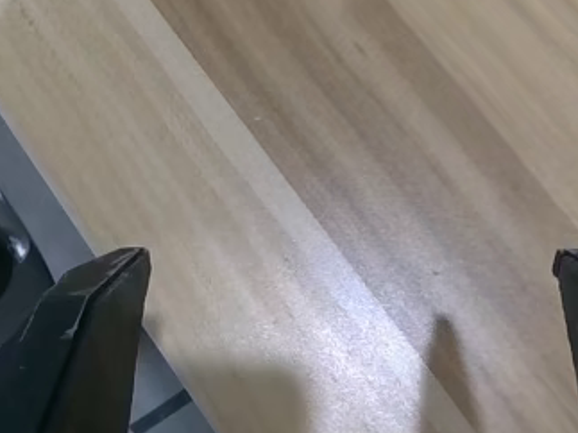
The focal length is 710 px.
please estimate depth for pixel (507, 92)
Use a full sentence.
Answer: The distance between the lens and pixel (507, 92) is 201 mm.
From this vantage point, how far off is pixel (170, 392)? Use a full sentence.
Answer: Along the camera's viewing axis, pixel (170, 392) is 728 mm out.
Pixel (450, 346) — depth? Use a full sentence.
Answer: The photo places pixel (450, 346) at a depth of 181 mm.
Give the depth of pixel (256, 59) relative to the camera. Use a full sentence.
Answer: Measured from the camera, pixel (256, 59) is 202 mm away.
Estimate depth: pixel (235, 97). Use a full sentence.
Answer: The camera's distance to pixel (235, 97) comes out to 199 mm.
How long would a straight line from pixel (170, 392) to pixel (450, 346) be? Use a full sentence.
Answer: The Euclidean distance from pixel (170, 392) to pixel (450, 346) measures 589 mm.
What distance is there between pixel (192, 47) and pixel (256, 59)? Use a full sentence.
Answer: The segment joining pixel (192, 47) and pixel (256, 59) has a length of 19 mm.
